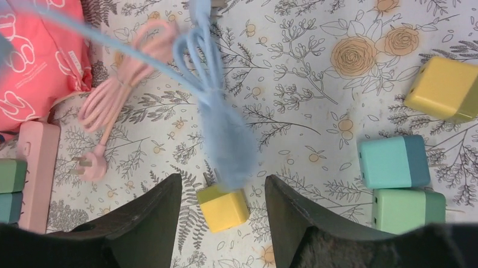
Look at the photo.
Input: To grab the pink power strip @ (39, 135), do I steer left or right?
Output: left
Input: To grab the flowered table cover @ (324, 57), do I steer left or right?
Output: right
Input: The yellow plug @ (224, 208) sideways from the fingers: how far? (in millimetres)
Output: right: 1 mm
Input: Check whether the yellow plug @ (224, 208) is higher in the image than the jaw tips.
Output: no
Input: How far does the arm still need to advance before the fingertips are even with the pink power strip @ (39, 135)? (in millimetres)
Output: 147 mm
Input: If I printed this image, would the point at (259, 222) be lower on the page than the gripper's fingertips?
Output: yes
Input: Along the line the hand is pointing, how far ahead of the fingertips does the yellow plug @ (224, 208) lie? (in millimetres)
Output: 36 mm
